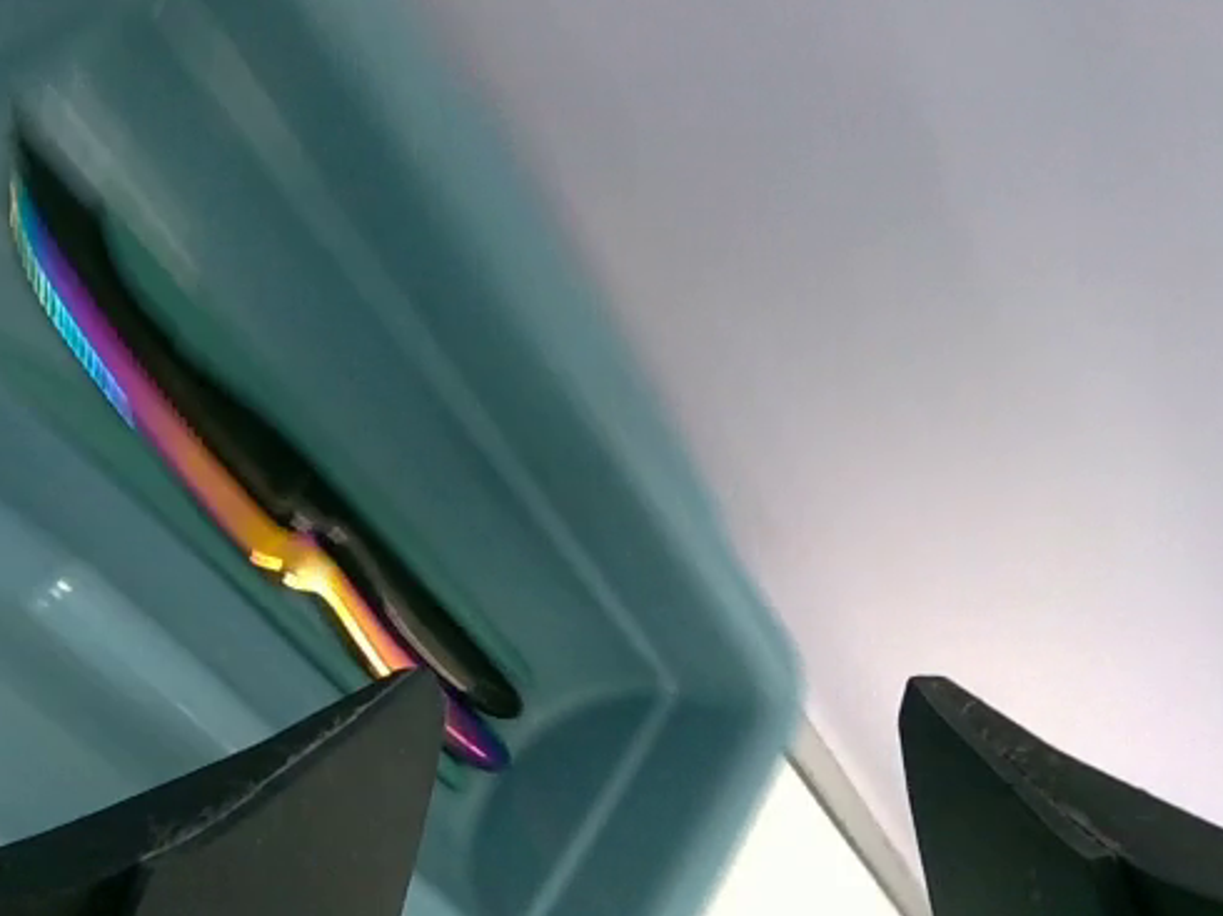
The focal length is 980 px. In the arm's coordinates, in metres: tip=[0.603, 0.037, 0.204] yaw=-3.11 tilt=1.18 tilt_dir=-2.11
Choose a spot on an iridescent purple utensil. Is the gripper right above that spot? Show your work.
Iridescent purple utensil: pixel (155, 430)
Where the gripper would land: (174, 644)
Offset right in the image: about -0.006 m
Offset up in the image: about 0.054 m
Image right, in the arm's axes = (cos(yaw), sin(yaw)) = (cos(-3.11), sin(-3.11)) = (-1.000, -0.032)
Image up, in the arm's axes = (-sin(yaw), cos(yaw)) = (0.032, -1.000)
Move = offset right * image right + offset up * image up = -0.006 * (-1.000, -0.032) + 0.054 * (0.032, -1.000) = (0.008, -0.054) m
New position = tip + move = (0.603, 0.037) + (0.008, -0.054) = (0.611, -0.017) m
Distance to move = sqrt(0.008^2 + (-0.054)^2) = 0.055 m
Lined up (within 0.02 m)? 0.055 >= 0.02, so no
